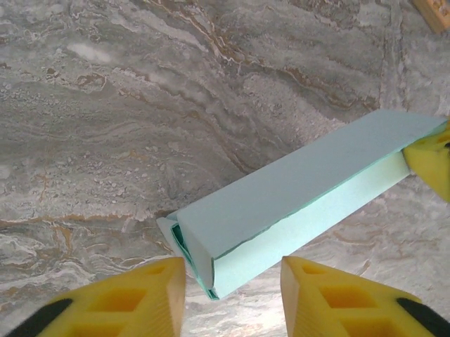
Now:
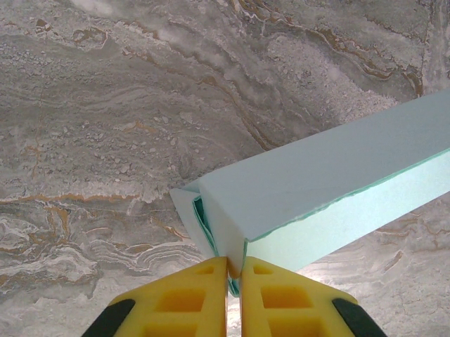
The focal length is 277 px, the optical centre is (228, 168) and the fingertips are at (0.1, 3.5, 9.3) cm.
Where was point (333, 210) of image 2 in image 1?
[279, 227]
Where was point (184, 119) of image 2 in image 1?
[172, 148]
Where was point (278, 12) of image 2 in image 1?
[251, 55]
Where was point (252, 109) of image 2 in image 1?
[230, 137]
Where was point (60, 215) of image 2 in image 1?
[64, 233]
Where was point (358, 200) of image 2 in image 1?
[298, 216]
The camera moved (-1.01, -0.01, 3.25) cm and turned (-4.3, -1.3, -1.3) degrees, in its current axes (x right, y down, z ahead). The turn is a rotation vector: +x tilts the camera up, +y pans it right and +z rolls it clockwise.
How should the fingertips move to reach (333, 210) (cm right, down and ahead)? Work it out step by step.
Same point in image 1: (279, 227)
Lens distortion: small
Without the rotation = (279, 227) rotated by (4.3, 1.3, 1.3) degrees = (284, 207)
Shift in x = 284 − 333 = -49 px
Pixels from centre = 284 − 228 = 56 px
Depth = (focal length × move right − pixels from centre × move ahead) / shift = (277 × (-1.01) − 56 × 3.25) / (-49) = (-279.77 − 182) / (-49) = -461.77 / (-49) = 9.4 cm
Right of the camera = (x − centre x) × depth / focal length = (333 − 228) × 9.4 / 277 = 3.6 cm
Down from the camera = (y − centre y) × depth / focal length = (210 − 168) × 9.4 / 277 = 1.4 cm
From the fingertips = (right, down, depth) − fingertips = (3.6, 1.4, 9.4) − (0.1, 3.5, 9.3) = (3.5, -2.1, 0.1) cm
Between the fingers? maybe
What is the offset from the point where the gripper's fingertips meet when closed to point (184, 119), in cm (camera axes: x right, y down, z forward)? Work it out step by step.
Same point in image 1: (172, 148)
Lens distortion: small
Without the rotation = (172, 148) rotated by (4.3, 1.3, 1.3) degrees = (179, 126)
Shift in y = 126 − 119 = 7 px, too small to triangulate
Depth by eye ≈ 20.4 cm
Right of the camera = (x − centre x) × depth / focal length = (184 − 228) × 20.4 / 277 = -3.2 cm
Down from the camera = (y − centre y) × depth / focal length = (119 − 168) × 20.4 / 277 = -3.6 cm
From the fingertips = (right, down, depth) − fingertips = (-3.2, -3.6, 20.4) − (0.1, 3.5, 9.3) = (-3.3, -7.1, 11.1) cm
Between the fingers? no
